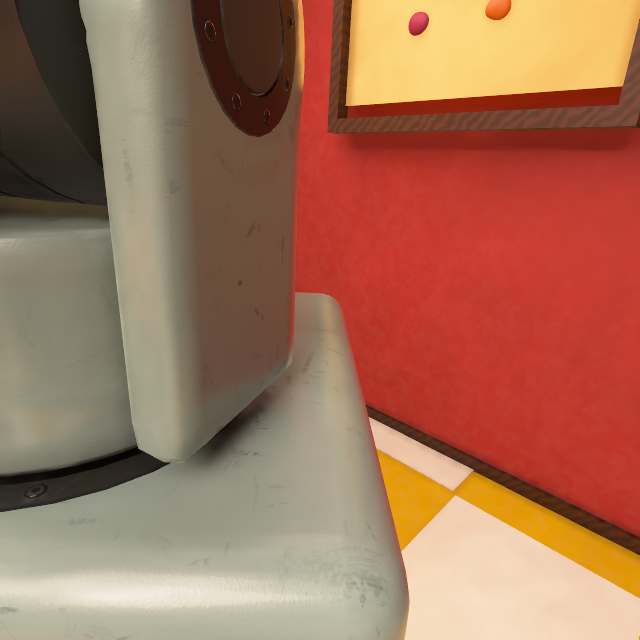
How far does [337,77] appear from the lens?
166.4cm

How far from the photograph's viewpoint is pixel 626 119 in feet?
3.589

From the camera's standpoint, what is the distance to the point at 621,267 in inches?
49.87

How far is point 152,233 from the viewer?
10.2 centimetres

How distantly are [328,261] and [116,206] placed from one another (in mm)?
1976

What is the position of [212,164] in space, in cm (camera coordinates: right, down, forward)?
(-2.8, -4.0, 11.2)

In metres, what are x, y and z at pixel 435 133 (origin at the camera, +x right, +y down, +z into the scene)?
(0.418, -0.675, 1.568)

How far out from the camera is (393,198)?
5.723 ft

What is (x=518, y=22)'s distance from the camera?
1252mm

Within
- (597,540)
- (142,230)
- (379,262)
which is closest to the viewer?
(142,230)

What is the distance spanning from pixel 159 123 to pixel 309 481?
0.109 meters

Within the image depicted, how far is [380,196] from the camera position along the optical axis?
1.785 meters

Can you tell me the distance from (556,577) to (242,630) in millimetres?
1539

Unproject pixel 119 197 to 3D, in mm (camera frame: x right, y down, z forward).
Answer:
(-47, -29, 102)

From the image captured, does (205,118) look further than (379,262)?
No

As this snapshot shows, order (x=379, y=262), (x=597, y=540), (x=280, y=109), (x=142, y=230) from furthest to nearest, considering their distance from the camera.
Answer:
(x=379, y=262) > (x=597, y=540) > (x=280, y=109) > (x=142, y=230)

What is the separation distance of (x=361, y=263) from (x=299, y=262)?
0.400 metres

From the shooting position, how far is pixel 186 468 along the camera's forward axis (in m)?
0.141

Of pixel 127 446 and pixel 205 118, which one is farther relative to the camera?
pixel 127 446

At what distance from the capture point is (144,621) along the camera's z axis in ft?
0.340

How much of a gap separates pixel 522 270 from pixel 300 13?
4.879 ft

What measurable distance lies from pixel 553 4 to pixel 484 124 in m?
0.329

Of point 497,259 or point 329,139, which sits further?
point 329,139
